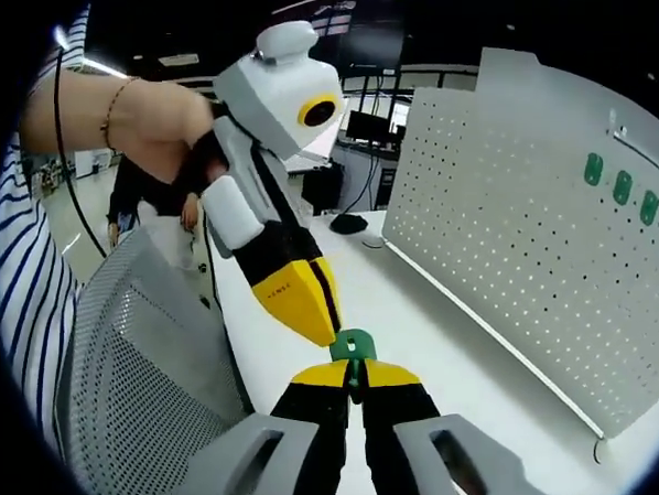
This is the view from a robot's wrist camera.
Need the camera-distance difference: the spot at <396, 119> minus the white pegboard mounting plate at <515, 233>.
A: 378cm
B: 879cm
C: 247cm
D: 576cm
A
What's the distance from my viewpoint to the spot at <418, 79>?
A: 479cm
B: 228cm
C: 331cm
C
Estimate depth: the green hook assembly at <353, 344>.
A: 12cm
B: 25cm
A
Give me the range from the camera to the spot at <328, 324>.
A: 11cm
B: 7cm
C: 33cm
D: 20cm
A
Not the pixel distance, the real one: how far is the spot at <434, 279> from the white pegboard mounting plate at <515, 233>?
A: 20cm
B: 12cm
A
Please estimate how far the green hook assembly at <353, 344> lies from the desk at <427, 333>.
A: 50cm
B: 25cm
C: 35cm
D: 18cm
B
